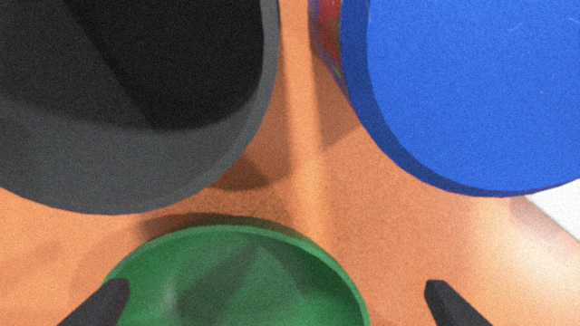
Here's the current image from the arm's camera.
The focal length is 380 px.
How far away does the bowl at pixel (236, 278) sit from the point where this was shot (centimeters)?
approx. 22.2 centimetres
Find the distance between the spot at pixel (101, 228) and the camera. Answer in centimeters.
approx. 21.1 centimetres
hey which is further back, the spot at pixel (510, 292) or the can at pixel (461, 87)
the spot at pixel (510, 292)
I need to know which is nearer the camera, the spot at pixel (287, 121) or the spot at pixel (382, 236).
the spot at pixel (287, 121)
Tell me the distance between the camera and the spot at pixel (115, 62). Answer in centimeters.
approx. 17.0 centimetres
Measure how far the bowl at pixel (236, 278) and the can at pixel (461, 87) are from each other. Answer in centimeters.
approx. 18.2 centimetres
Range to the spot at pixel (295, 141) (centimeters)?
approx. 19.3 centimetres
